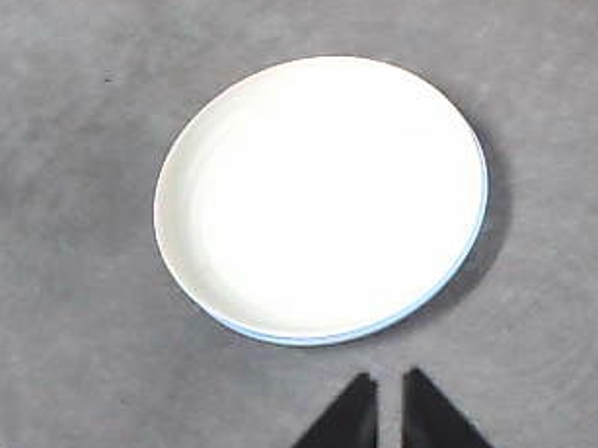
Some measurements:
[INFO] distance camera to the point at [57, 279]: 59.3 centimeters
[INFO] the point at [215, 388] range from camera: 52.0 centimeters
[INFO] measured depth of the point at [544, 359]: 46.7 centimeters
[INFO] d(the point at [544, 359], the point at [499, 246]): 7.6 centimeters
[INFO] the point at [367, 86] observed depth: 57.9 centimeters
